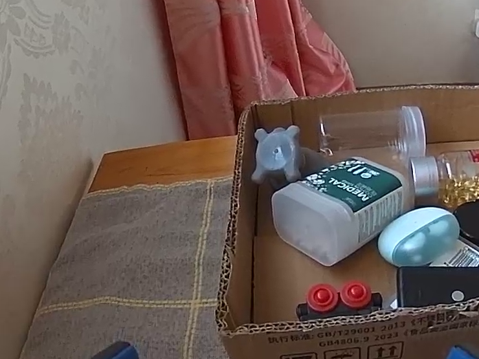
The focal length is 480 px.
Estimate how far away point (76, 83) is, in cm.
48.2
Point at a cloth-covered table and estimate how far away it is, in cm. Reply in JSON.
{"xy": [144, 265], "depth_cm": 37.8}
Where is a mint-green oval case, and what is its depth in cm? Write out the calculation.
Position in the image: (419, 236)
Edges: (376, 243), (460, 231)
Apparent size = √((460 - 376)² + (243 - 231)²) = 85 px
Real size ≈ 6.0 cm
Depth = focal length × real size / apparent size = 480 × 6.0 / 85 = 33.9 cm
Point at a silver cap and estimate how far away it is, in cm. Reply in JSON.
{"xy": [424, 177], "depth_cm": 35.5}
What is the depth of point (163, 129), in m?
0.813
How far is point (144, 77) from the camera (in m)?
0.727
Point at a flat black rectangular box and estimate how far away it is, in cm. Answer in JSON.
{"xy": [448, 286], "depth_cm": 29.7}
